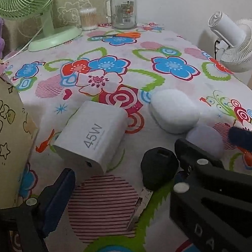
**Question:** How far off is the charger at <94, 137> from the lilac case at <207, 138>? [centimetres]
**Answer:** 10.2

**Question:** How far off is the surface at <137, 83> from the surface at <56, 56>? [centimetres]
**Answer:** 20.8

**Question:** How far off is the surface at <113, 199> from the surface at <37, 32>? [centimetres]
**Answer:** 47.4

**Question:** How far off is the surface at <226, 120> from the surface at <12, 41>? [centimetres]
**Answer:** 67.7

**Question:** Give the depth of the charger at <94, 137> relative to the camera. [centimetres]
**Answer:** 11.7

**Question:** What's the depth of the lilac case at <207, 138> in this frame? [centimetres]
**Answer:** 13.1

